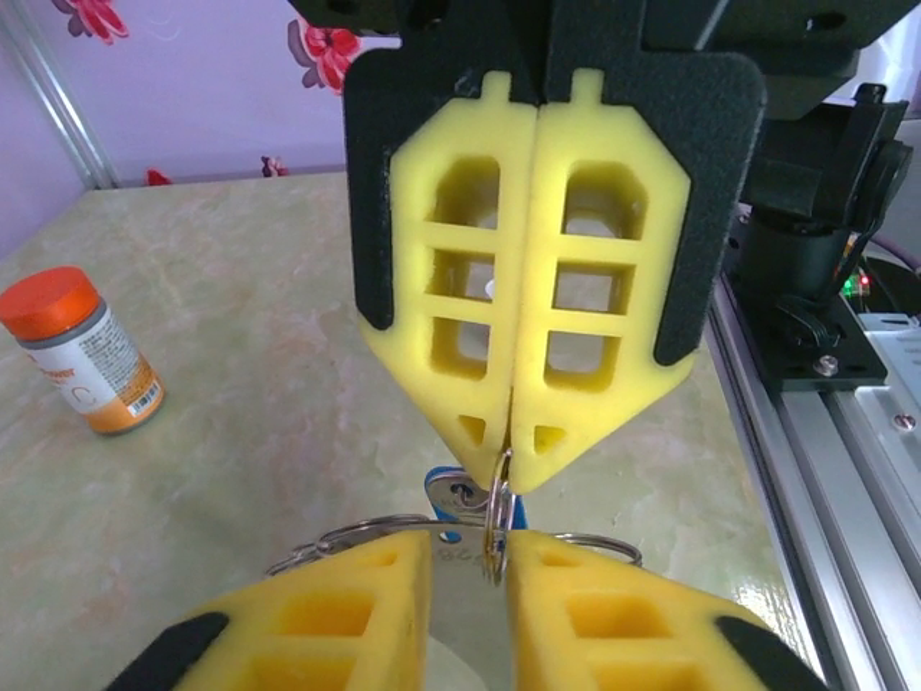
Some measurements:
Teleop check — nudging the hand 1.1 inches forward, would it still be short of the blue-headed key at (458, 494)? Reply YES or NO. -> NO
